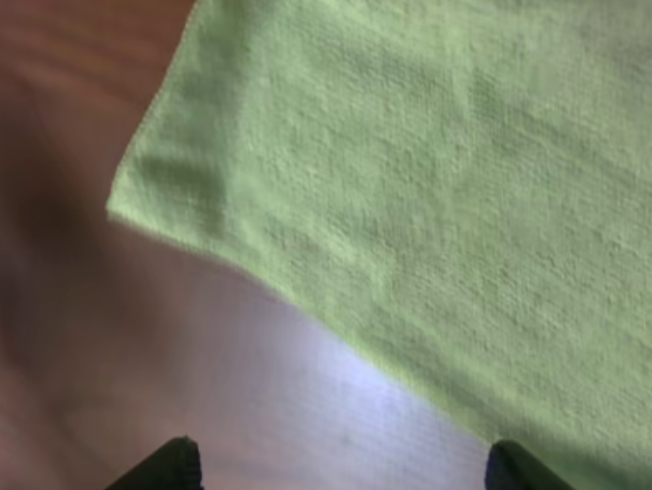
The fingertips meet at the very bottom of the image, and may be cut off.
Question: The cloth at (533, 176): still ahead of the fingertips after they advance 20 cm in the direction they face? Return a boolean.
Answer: False

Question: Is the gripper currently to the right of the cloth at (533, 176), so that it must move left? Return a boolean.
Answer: False

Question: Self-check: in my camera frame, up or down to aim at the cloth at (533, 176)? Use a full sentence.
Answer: In the camera picture, the vertical way to aim at the cloth at (533, 176) is up.

